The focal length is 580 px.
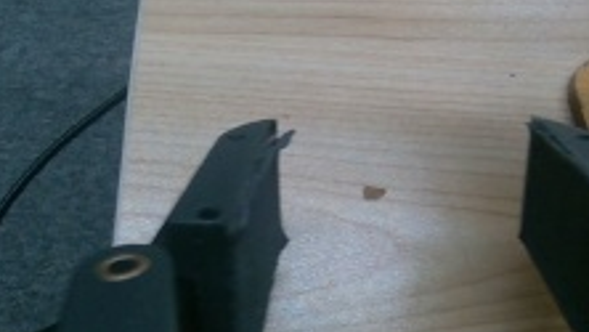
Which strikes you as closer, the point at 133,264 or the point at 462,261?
the point at 133,264

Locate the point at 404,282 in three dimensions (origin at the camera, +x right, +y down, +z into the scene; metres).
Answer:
(0.023, 0.024, 0.121)

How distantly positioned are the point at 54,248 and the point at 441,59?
694 millimetres

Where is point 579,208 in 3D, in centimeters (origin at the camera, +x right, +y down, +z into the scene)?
(4.0, 0.6, 7.7)

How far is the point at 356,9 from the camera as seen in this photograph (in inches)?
5.99

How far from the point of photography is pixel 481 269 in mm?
124

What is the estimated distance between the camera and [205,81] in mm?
138

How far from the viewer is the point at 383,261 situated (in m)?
0.123

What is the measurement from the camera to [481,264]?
124 millimetres

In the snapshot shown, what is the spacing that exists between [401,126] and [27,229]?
0.713 m

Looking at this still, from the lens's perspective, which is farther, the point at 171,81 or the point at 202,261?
the point at 171,81

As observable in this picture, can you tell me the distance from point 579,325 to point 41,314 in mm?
733

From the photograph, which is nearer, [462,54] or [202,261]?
[202,261]

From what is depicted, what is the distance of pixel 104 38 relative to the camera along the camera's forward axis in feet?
2.860

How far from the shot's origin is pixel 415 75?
0.145 m

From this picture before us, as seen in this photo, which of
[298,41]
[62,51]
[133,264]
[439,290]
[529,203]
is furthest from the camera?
[62,51]

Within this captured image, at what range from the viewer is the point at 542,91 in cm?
14.7

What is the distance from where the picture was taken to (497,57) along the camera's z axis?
5.91 inches

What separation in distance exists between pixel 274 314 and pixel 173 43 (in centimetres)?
6.9

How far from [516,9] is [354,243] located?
0.087 m

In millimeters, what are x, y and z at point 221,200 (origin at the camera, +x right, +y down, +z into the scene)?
(-9, 4, 77)

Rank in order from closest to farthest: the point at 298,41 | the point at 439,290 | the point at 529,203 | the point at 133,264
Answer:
the point at 133,264 → the point at 529,203 → the point at 439,290 → the point at 298,41

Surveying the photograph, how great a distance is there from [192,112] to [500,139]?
0.244 feet
